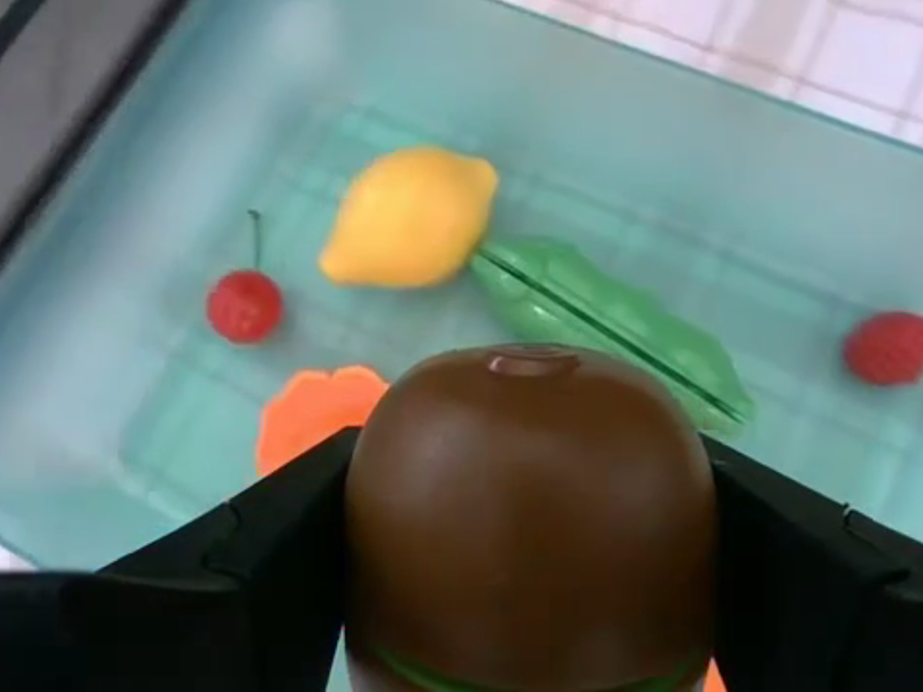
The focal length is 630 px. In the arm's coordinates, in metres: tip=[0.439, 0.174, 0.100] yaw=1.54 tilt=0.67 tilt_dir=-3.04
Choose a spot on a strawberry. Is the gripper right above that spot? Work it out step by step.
Strawberry: pixel (891, 346)
Spot straight below the gripper: (520, 460)
Offset right in the picture ≈ 0.110 m
Offset up in the picture ≈ 0.042 m
Picture right, in the arm's axes = (cos(yaw), sin(yaw)) = (cos(1.54), sin(1.54)) = (0.031, 1.000)
Picture up, in the arm's axes = (-sin(yaw), cos(yaw)) = (-1.000, 0.031)
Move = offset right * picture right + offset up * picture up = 0.110 * (0.031, 1.000) + 0.042 * (-1.000, 0.031) = (-0.039, 0.111) m
Target = tip + move = (0.439, 0.174) + (-0.039, 0.111) = (0.400, 0.285) m
Distance to move = sqrt((-0.039)^2 + 0.111^2) = 0.118 m
Lined up (within 0.02 m)? 0.118 >= 0.02, so no
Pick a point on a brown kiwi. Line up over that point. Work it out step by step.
Brown kiwi: pixel (528, 509)
Spot straight below the gripper: (520, 460)
Offset right in the picture ≈ 0.001 m
Offset up in the picture ≈ -0.011 m
Picture right, in the arm's axes = (cos(yaw), sin(yaw)) = (cos(1.54), sin(1.54)) = (0.031, 1.000)
Picture up, in the arm's axes = (-sin(yaw), cos(yaw)) = (-1.000, 0.031)
Move = offset right * picture right + offset up * picture up = 0.001 * (0.031, 1.000) + (-0.011) * (-1.000, 0.031) = (0.011, 0.001) m
Target = tip + move = (0.439, 0.174) + (0.011, 0.001) = (0.450, 0.175) m
Distance to move = sqrt(0.011^2 + 0.001^2) = 0.011 m
Lined up before moving (within 0.02 m)? 0.011 < 0.02, so yes
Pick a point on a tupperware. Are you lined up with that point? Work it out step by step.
Tupperware: pixel (70, 415)
Spot straight below the gripper: (520, 460)
Offset right in the picture ≈ -0.162 m
Offset up in the picture ≈ 0.032 m
Picture right, in the arm's axes = (cos(yaw), sin(yaw)) = (cos(1.54), sin(1.54)) = (0.031, 1.000)
Picture up, in the arm's axes = (-sin(yaw), cos(yaw)) = (-1.000, 0.031)
Move = offset right * picture right + offset up * picture up = -0.162 * (0.031, 1.000) + 0.032 * (-1.000, 0.031) = (-0.037, -0.161) m
Target = tip + move = (0.439, 0.174) + (-0.037, -0.161) = (0.402, 0.013) m
Distance to move = sqrt((-0.037)^2 + (-0.161)^2) = 0.165 m
Lined up (within 0.02 m)? 0.165 >= 0.02, so no
